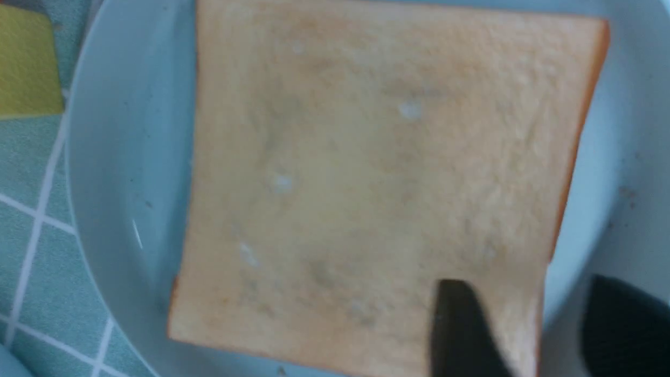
What's the distance to the toast at (367,156) from the camera position? About 0.143m.
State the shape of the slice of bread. Roughly square
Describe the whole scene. A square slice of bread, lightly browned, lies on a pale blue plate. The plate sits on a blue-green surface crossed by white lines, with part of a yellow object at the upper left. Dark, blurry gripper fingers reach in from the bottom right.
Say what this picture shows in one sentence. A close view from above of a slice of bread on a light blue plate, with dark gripper fingers at the lower edge.
Depth of the surface at (6,22) from the viewer? About 0.152m.
Is it the case that the point at (124,156) is closer to the camera than the surface at (299,166)? No.
